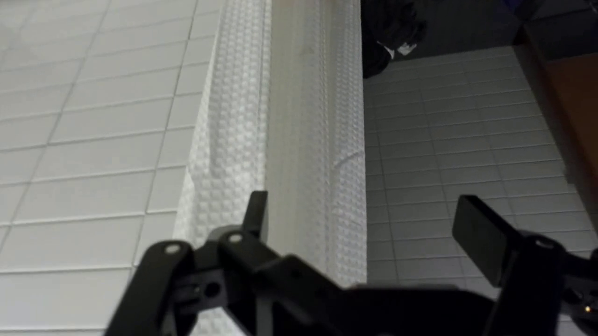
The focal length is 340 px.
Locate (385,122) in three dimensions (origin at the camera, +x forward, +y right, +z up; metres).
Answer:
(1.694, 0.423, 0.228)

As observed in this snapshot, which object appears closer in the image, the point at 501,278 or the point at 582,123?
the point at 501,278

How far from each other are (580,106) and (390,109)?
2.480ft

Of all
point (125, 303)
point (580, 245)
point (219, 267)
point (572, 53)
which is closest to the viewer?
point (125, 303)

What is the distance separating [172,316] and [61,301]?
1.580 feet

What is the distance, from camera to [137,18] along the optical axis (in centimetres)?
74.7

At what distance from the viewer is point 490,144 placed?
59.48 inches

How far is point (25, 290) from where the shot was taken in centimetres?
46.3

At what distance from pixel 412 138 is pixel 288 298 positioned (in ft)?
5.36

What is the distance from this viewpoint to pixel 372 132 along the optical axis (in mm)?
1682

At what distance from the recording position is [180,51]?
0.66 m

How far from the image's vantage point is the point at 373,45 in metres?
1.58

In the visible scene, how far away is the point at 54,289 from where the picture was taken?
0.46 metres

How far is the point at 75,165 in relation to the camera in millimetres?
559

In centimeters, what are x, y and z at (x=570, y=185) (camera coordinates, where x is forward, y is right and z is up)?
(134.9, 106.4, -6.9)

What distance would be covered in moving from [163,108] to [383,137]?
1.24 meters

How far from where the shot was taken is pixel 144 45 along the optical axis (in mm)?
692

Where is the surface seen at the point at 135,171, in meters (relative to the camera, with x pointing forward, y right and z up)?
(0.532, -0.254, -0.005)

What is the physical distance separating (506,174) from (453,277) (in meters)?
0.50

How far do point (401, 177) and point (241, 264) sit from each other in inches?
59.51

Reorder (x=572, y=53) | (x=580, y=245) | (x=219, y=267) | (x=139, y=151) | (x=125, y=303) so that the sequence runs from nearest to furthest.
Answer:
(x=125, y=303) → (x=219, y=267) → (x=139, y=151) → (x=580, y=245) → (x=572, y=53)

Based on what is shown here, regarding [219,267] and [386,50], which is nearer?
[219,267]

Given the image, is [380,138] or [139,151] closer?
[139,151]
